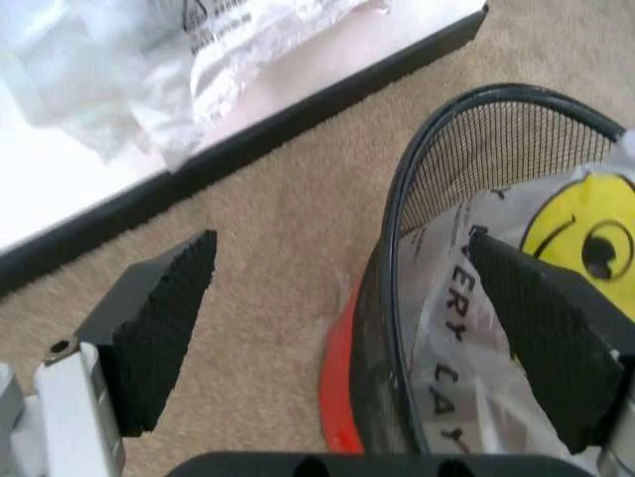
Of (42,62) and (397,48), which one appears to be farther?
(397,48)

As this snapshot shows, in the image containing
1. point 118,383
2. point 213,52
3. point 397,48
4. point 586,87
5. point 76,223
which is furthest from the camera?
point 586,87

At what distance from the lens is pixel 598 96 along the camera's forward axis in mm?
672

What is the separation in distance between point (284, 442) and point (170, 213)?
0.25 m

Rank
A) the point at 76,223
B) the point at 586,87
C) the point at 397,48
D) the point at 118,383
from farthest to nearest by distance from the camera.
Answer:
1. the point at 586,87
2. the point at 397,48
3. the point at 76,223
4. the point at 118,383

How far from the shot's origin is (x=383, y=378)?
0.467 ft

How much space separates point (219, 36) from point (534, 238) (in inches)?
8.41

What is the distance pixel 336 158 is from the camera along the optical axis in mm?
490

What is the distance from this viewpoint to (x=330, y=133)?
50.2 centimetres

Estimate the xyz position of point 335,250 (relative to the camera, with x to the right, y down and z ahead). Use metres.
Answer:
(0.027, 0.010, 0.438)

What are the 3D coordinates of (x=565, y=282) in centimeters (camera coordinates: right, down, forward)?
(6.8, 0.9, 8.7)

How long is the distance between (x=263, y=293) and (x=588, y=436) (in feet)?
1.14

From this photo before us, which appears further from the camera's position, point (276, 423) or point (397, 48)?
point (397, 48)

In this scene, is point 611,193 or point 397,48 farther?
point 397,48

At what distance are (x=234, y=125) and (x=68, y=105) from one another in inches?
9.28

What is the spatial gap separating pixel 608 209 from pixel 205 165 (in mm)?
379

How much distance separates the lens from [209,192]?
1.403ft

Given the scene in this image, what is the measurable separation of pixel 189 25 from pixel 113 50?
1.76 inches

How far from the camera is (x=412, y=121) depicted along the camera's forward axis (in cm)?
54.8

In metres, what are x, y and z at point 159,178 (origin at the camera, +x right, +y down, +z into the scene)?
(-0.181, -0.054, 0.370)

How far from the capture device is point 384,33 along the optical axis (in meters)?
0.46

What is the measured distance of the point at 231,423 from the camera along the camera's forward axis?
0.34 metres

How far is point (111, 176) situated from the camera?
0.33 m
